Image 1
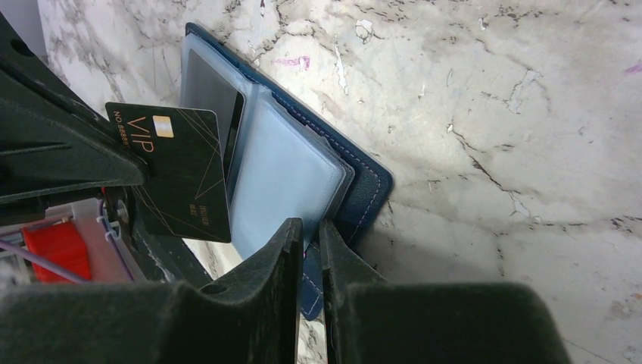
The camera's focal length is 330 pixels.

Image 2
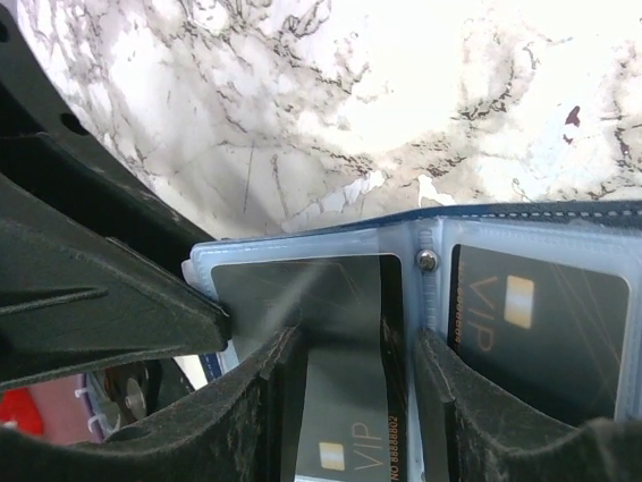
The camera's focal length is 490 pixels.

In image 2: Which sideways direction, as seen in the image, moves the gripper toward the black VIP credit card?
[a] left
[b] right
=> b
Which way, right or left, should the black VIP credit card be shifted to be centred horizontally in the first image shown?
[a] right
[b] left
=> a
